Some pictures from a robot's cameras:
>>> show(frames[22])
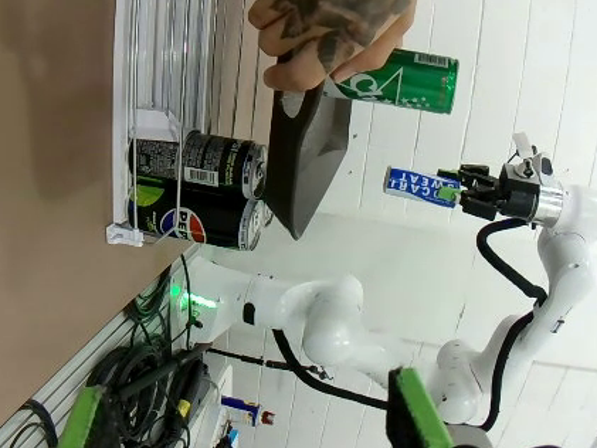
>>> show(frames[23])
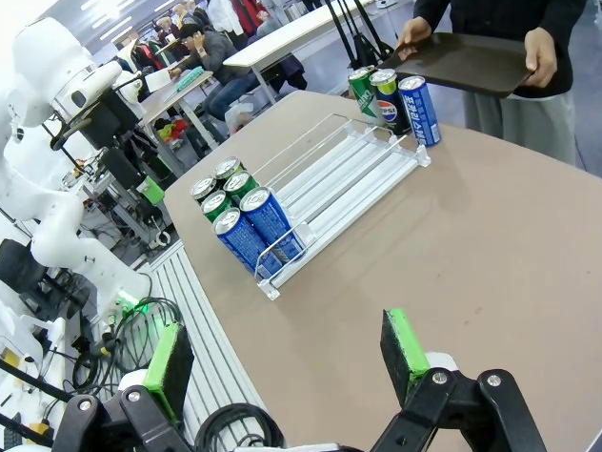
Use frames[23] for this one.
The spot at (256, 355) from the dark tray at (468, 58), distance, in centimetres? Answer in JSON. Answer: {"estimate_cm": 74.5}
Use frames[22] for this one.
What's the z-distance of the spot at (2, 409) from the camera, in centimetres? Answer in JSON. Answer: {"estimate_cm": 36.5}
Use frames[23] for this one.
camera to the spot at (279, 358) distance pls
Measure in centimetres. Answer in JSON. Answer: {"estimate_cm": 47.1}
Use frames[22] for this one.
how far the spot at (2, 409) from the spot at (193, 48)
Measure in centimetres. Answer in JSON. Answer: {"estimate_cm": 46.6}
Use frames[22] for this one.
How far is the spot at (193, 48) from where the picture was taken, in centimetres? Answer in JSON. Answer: {"estimate_cm": 60.9}
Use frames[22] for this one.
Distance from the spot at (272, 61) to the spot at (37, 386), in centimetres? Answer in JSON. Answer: {"estimate_cm": 74.8}
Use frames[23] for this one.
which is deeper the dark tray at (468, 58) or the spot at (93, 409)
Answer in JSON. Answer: {"estimate": "dark tray at (468, 58)"}
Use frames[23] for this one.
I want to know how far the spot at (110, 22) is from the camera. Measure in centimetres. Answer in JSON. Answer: {"estimate_cm": 414.9}
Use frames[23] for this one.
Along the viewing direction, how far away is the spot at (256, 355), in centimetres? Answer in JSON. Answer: {"estimate_cm": 49.3}
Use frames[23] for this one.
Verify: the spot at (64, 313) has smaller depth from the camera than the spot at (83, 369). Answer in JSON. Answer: {"estimate": false}
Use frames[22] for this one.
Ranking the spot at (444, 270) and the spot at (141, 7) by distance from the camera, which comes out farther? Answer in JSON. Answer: {"estimate": "spot at (444, 270)"}
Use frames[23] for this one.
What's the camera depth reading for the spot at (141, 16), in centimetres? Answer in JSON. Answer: {"estimate_cm": 446.6}
